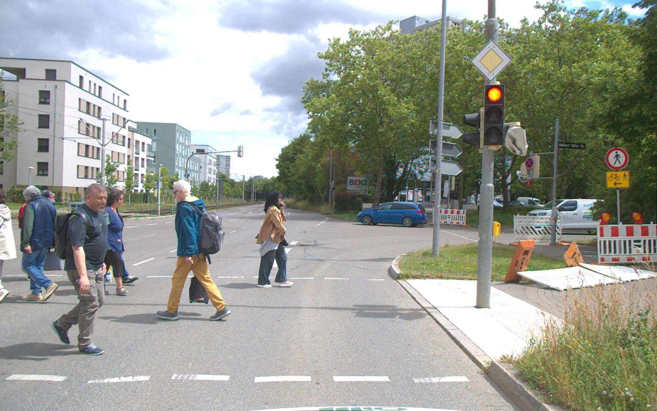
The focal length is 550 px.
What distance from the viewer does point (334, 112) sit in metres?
42.1

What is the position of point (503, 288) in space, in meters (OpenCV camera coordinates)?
(3.08, 1.49, 10.03)

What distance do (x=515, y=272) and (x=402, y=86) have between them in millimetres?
38746

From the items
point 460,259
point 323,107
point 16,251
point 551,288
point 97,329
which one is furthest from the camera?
point 323,107

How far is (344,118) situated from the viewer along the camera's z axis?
43569mm

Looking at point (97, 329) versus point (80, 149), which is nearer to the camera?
point (97, 329)

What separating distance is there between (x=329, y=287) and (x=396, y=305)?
181 cm

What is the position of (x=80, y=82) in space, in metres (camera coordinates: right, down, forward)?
(-34.04, -15.31, 74.20)

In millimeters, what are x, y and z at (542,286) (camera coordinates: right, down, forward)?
(3896, 1496, 10326)

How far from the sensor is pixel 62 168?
2762 inches

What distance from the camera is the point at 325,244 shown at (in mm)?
18851

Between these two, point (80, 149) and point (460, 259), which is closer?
point (460, 259)

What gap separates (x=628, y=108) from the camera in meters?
15.8

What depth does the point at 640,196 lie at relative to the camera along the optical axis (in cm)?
1829

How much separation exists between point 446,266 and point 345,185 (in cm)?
4400

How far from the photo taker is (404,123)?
39.3 m

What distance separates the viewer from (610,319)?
4.37m

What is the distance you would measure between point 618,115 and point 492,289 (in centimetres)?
919

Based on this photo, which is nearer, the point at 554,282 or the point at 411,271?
the point at 554,282

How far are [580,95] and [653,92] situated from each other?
597 inches

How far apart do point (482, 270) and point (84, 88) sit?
76.2 metres

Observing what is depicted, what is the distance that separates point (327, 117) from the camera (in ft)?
135

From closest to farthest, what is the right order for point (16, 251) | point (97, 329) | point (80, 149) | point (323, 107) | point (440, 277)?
point (97, 329)
point (16, 251)
point (440, 277)
point (323, 107)
point (80, 149)
